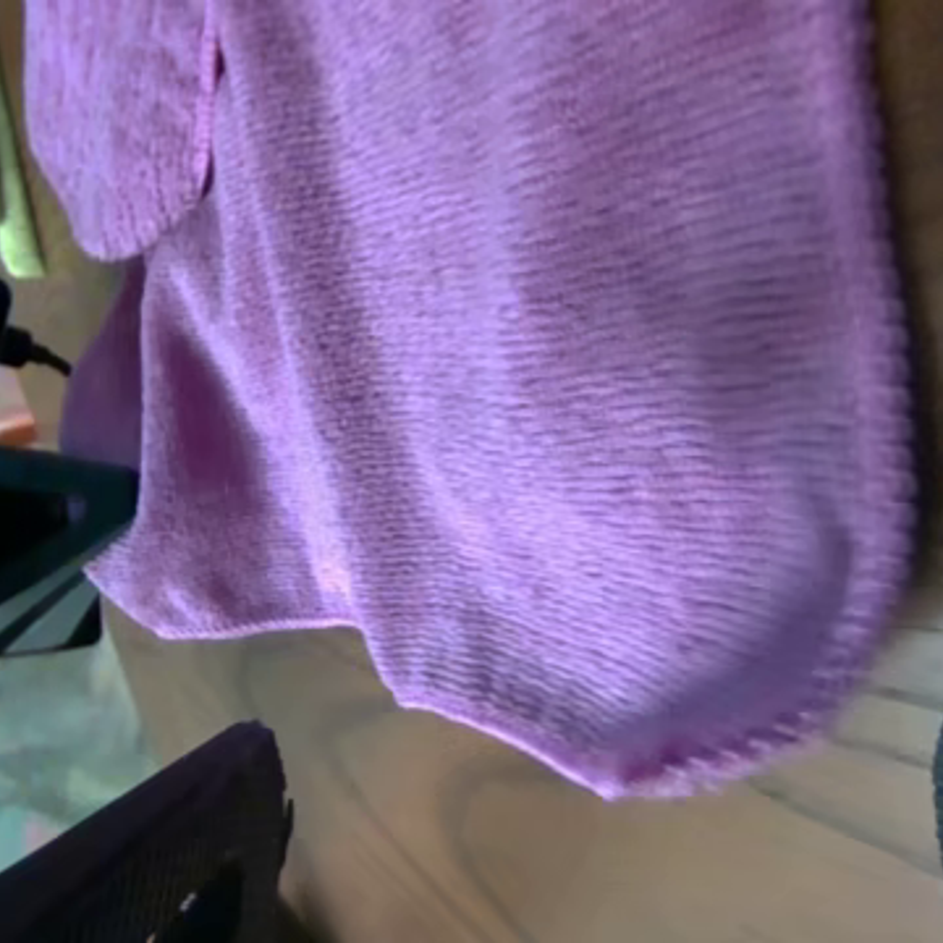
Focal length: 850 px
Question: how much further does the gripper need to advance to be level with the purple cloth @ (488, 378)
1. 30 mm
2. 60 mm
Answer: 2

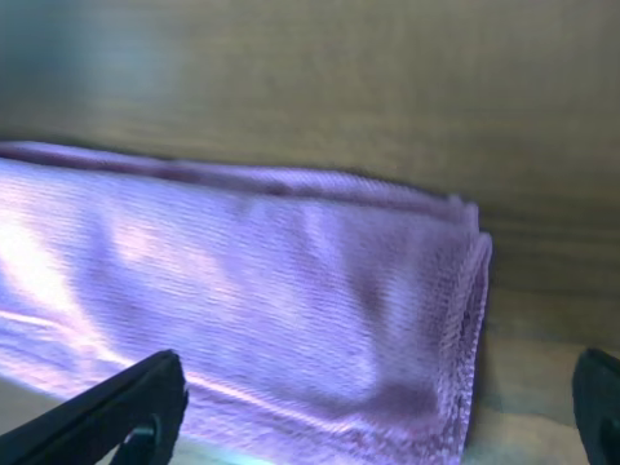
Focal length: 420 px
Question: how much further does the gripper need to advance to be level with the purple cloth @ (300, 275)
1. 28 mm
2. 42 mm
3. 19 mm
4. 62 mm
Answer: 4

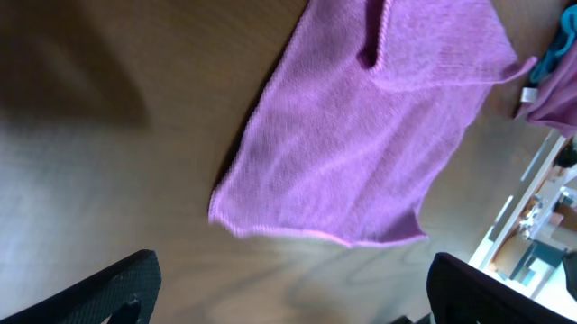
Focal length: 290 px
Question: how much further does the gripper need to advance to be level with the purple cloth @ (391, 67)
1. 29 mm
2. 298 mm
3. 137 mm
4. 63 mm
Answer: 3

